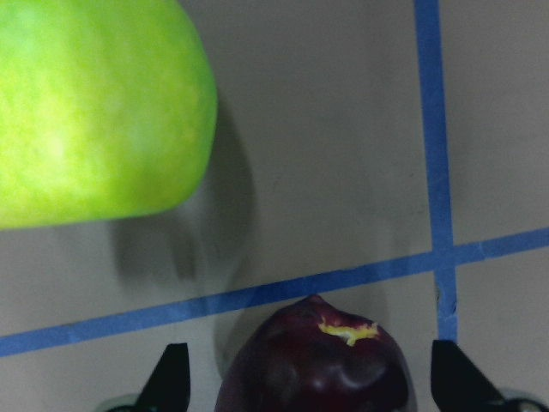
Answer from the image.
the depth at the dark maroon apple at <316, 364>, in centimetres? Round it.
Around 14 centimetres.
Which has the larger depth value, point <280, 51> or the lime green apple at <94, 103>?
point <280, 51>
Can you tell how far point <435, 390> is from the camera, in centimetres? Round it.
I'd say 14 centimetres.
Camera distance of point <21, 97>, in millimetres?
87 millimetres or so.
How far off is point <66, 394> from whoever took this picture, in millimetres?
Maybe 188 millimetres.
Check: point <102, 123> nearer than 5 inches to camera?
yes
